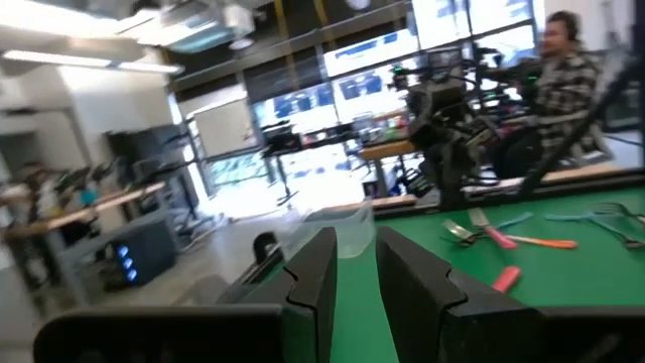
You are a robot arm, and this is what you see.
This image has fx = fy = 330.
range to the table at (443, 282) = 6.7 centimetres.
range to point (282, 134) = 398.4 centimetres.
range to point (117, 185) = 344.3 centimetres.
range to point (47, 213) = 270.1 centimetres.
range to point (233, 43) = 442.5 centimetres.
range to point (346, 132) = 387.8 centimetres.
